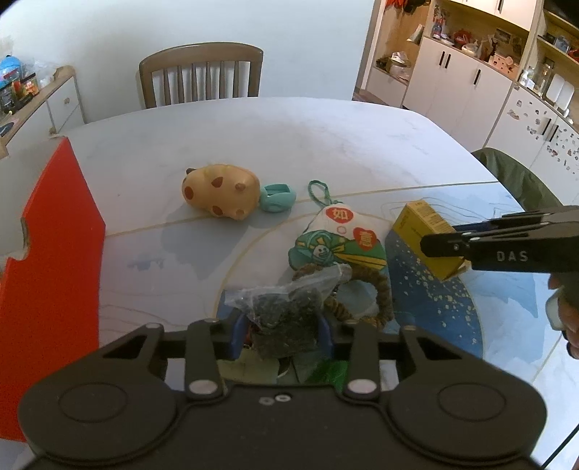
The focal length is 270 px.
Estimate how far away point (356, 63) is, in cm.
105.6
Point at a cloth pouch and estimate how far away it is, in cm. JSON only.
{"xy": [340, 237], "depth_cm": 20.3}
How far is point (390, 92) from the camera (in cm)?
229.7
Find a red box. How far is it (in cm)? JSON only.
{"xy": [54, 260], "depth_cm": 12.4}
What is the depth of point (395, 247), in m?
0.26
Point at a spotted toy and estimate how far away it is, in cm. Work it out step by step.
Location: (221, 192)
Opposite edges: (216, 216), (225, 164)
Span in pixels = √((225 − 216)² + (216 − 164)²) = 53 px
Real span ≈ 4.8 cm
Depth = focal length × real span / span in pixels = 270 × 4.8 / 53 = 24.5 cm
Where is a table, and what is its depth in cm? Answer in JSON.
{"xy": [326, 145], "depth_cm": 36.4}
